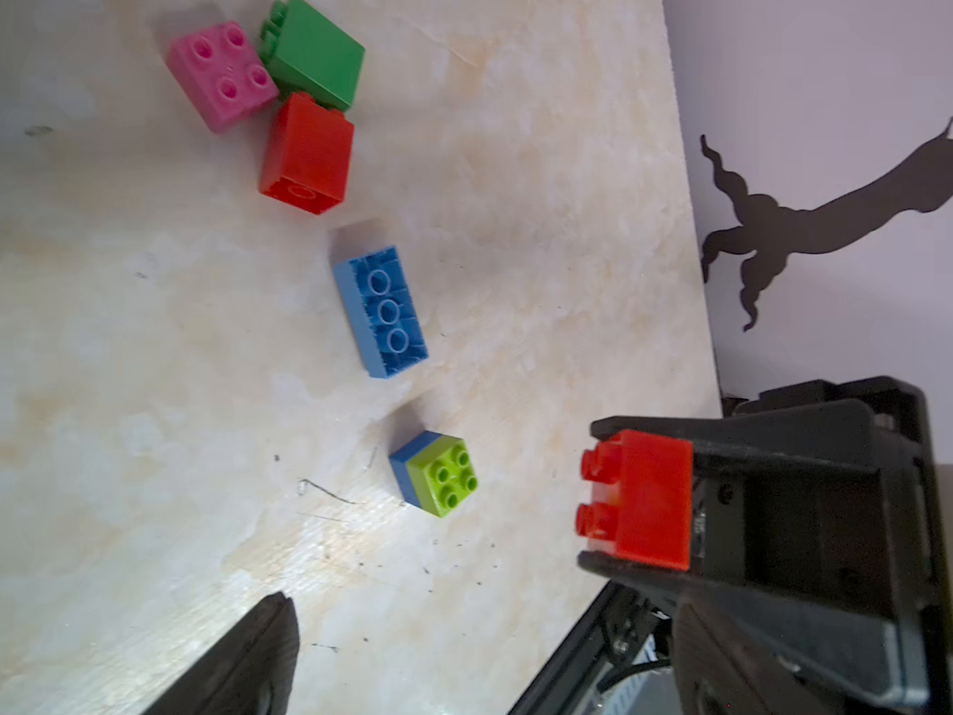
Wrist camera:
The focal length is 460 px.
1. Q: fingertip offset to the pink brick @ x=215, y=64 in gripper frame in cm? Tell me briefly.
Shift 11.6 centimeters left, 10.5 centimeters up and 17.4 centimeters forward.
2. Looking at the wrist camera feed, what's the up/down separation between the green brick @ x=311, y=56 and the gripper's pointing line in cm? Tell me briefly.
You need 11.0 centimeters up.
3. How far left or right of the fingertips is the red studded plastic brick @ x=635, y=522 in cm? Tell me briefly.
My estimate is 4.2 centimeters right.
4. Please estimate how far the red studded plastic brick @ x=635, y=522 lies ahead of the gripper tips along its pointing axis. Report lengths in cm. Tell me briefly.
3.1 centimeters or so.
